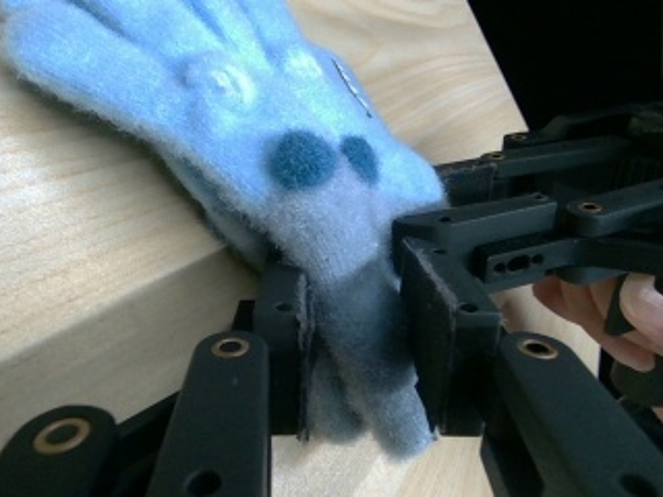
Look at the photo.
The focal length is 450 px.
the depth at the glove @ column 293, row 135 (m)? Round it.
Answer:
0.09 m
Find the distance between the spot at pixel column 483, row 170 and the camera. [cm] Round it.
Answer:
13 cm
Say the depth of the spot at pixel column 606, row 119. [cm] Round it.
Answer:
17 cm
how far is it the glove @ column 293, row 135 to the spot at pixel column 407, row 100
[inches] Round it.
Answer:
5 in
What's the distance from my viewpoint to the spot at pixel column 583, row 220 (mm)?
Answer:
108 mm
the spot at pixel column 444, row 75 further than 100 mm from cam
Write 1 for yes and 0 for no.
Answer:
1
